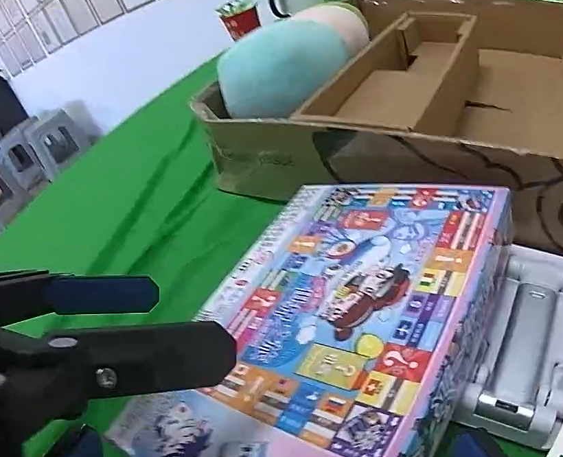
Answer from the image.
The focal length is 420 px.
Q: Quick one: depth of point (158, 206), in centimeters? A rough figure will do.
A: Roughly 37cm.
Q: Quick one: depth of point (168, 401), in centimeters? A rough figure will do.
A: Roughly 15cm.
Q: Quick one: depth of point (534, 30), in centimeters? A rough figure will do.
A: Roughly 36cm.
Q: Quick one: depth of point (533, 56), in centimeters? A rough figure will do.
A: Roughly 38cm.
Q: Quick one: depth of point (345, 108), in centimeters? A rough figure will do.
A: Roughly 28cm.
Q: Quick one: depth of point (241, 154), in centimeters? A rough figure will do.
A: Roughly 28cm.
